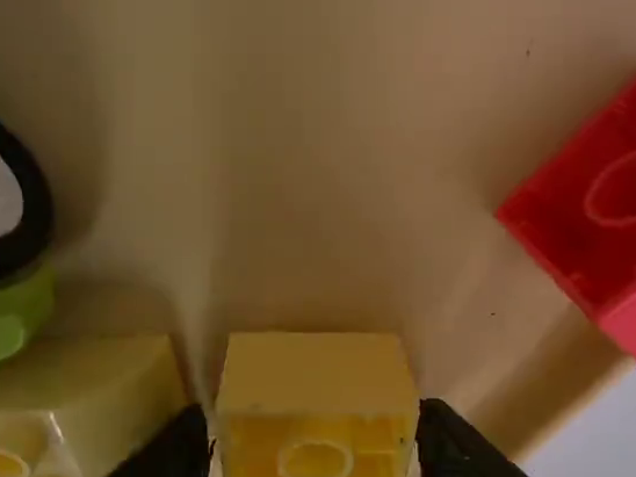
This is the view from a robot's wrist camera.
Compared with the fingertips, the red brick at 599,201 sits off to the side by 3.7 centimetres to the right.
The straight-line distance between the gripper tips and the black wheel at 31,224 is 6.5 centimetres.
The Euclidean distance from the gripper fingertips to the pale yellow brick at 49,410 is 5.0 centimetres.
In this camera frame, the fingers aim at the red brick at 599,201 once they move up.
